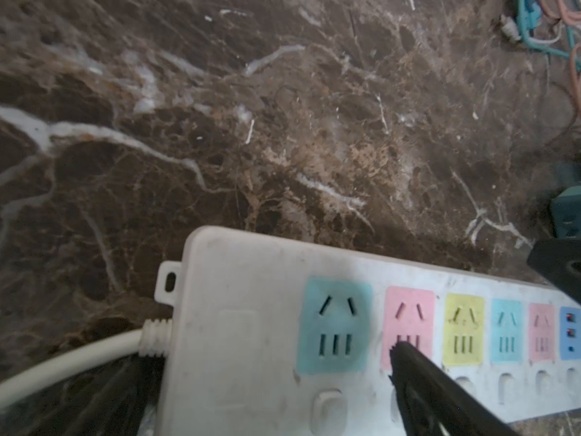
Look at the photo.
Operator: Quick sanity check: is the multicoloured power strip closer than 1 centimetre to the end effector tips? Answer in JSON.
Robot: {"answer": false}
